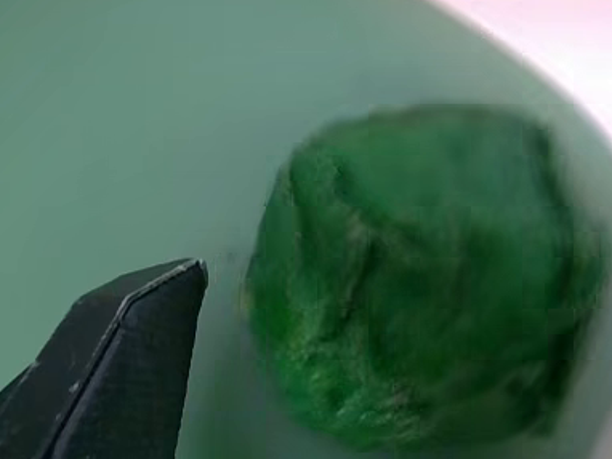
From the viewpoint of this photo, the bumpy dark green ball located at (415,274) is 8.7 centimeters away.
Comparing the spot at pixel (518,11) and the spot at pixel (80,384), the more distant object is the spot at pixel (518,11).
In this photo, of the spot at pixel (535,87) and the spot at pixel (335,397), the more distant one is the spot at pixel (535,87).
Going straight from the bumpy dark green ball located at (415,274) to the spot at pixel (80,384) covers 4.5 centimeters.
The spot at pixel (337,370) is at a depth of 8.9 centimeters.
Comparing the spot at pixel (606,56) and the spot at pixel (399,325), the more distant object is the spot at pixel (606,56).
